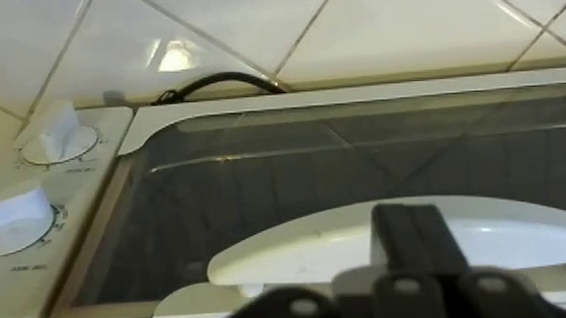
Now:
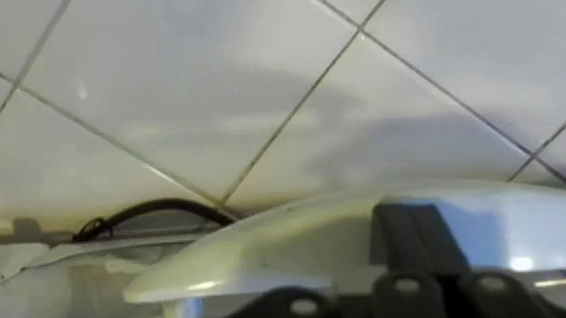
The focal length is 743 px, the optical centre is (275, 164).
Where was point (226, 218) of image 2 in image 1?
[278, 89]
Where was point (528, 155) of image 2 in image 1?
[539, 28]
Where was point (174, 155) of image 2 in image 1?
[232, 33]
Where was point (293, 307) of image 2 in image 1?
on the gripper
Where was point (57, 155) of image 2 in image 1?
[137, 35]
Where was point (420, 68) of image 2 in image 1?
out of view
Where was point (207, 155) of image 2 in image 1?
[259, 33]
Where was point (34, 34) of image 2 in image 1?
out of view
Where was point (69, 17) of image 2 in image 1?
out of view
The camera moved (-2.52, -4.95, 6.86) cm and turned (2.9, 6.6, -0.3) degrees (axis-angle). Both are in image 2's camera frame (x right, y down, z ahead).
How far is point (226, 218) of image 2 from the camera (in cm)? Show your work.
In image 1: (278, 89)
Lens distortion: small
Without the rotation = (278, 89) rotated by (-2.9, -6.6, 0.3) degrees = (193, 126)
Disparity in y = 126 - 218 = -92 px
Pixels from centre = 126 - 164 = -38 px
Depth = (focal length * move down - pixels from centre * move ahead) / disparity = (743 * (-4.95) - (-38) * 6.86) / (-92) = (-3677.85 - (-260.68)) / (-92) = -3417.17 / (-92) = 37.1 cm
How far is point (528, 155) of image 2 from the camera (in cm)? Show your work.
In image 1: (539, 28)
Lens distortion: small
Without the rotation = (539, 28) rotated by (-2.9, -6.6, 0.3) degrees = (445, 72)
Disparity in x = 445 - 528 = -83 px
Pixels from centre = 445 - 275 = 170 px
Depth = (focal length * move right - pixels from centre * move ahead) / disparity = (743 * (-2.52) - 170 * 6.86) / (-83) = (-1872.36 - 1166.2) / (-83) = -3038.56 / (-83) = 36.6 cm
